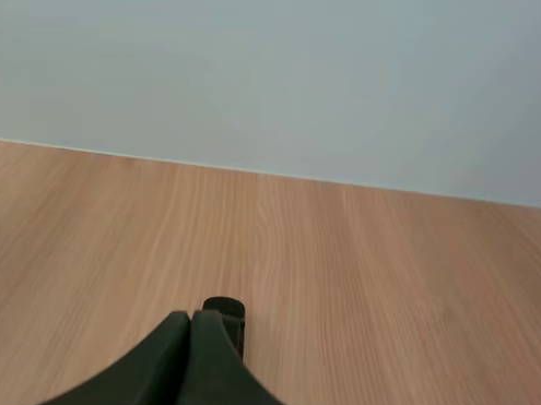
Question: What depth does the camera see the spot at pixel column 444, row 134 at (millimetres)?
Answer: 414 mm.

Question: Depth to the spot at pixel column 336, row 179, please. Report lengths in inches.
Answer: 17.4 in.

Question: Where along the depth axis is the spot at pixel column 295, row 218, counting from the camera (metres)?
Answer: 0.381 m.

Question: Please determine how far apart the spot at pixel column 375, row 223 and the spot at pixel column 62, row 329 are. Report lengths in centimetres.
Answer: 27.2 cm.

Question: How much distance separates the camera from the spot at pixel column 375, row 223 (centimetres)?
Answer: 39.4 cm.

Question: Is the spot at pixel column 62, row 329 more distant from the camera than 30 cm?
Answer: No.

